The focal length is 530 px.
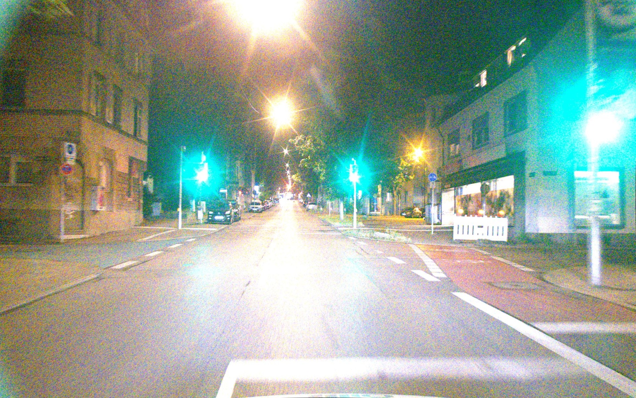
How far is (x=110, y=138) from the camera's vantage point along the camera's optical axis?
82.5ft

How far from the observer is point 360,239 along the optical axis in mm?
23127

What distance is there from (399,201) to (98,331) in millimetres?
74731

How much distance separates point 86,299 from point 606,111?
932cm

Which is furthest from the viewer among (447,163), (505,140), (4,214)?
(447,163)

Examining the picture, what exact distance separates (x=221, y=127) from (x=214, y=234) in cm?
3796

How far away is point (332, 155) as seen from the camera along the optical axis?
34.7m

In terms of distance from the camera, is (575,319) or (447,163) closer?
(575,319)

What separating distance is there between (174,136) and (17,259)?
30842 mm

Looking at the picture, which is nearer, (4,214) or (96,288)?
(96,288)

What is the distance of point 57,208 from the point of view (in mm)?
22026

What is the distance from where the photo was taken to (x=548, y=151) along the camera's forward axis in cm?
2277

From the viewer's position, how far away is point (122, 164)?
2704 centimetres

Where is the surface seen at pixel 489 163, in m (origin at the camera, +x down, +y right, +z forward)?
(-1.64, 8.86, 28.51)

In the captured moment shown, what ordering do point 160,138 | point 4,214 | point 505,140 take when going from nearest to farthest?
point 4,214 < point 505,140 < point 160,138

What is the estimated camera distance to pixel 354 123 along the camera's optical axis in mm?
36594

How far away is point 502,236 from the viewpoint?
22.1 m

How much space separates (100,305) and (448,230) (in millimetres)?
24152

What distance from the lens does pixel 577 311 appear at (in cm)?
764

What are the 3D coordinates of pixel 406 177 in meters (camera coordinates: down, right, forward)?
(-2.27, 11.20, 71.45)

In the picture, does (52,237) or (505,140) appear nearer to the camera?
(52,237)

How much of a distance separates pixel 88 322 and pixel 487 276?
788 cm

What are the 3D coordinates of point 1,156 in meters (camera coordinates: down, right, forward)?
(-1.56, -13.25, 22.01)
